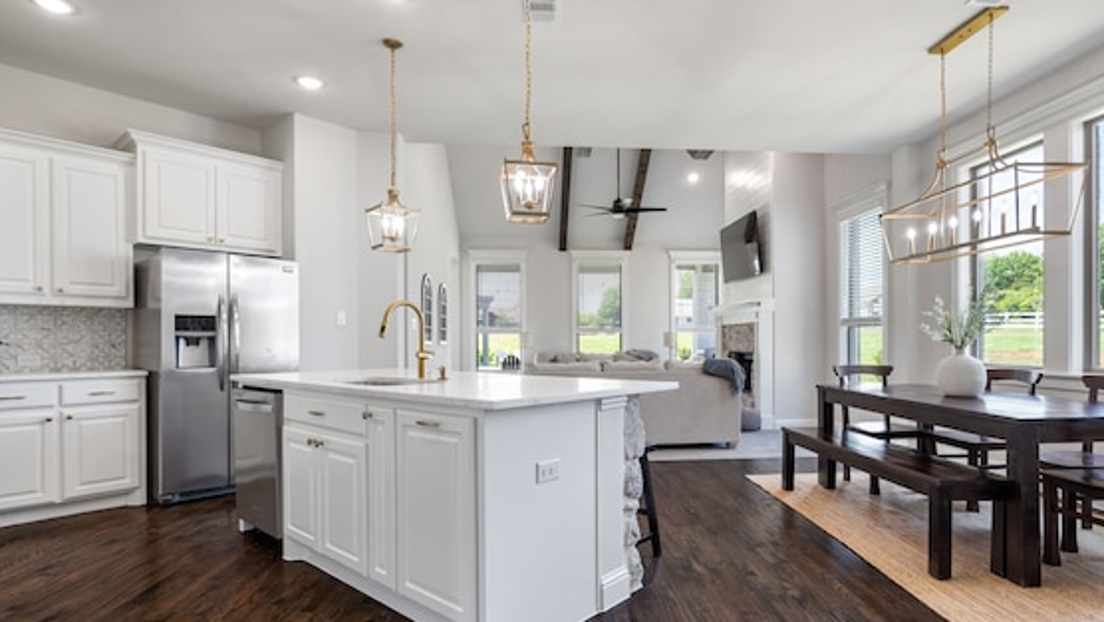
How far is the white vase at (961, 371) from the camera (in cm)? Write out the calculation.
Edges: (935, 373), (986, 373)
True size: about 29.2 cm
Size in the image = 986 - 935 = 51 px
Focal length: about 630 px
Depth = focal length * true size / size in the image = 630 * 29.2 / 51 = 360.7 cm
